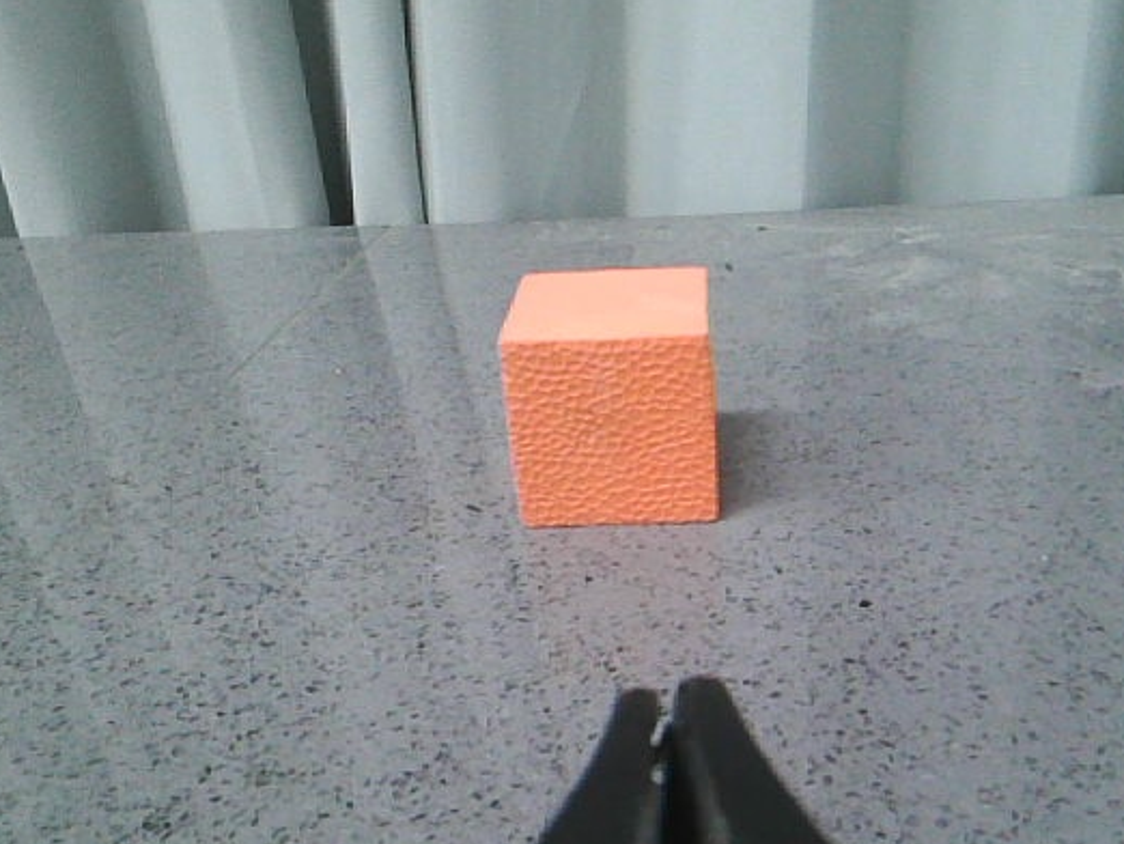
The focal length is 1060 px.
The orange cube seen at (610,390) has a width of 58 millimeters.
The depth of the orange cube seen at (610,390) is 297 millimeters.
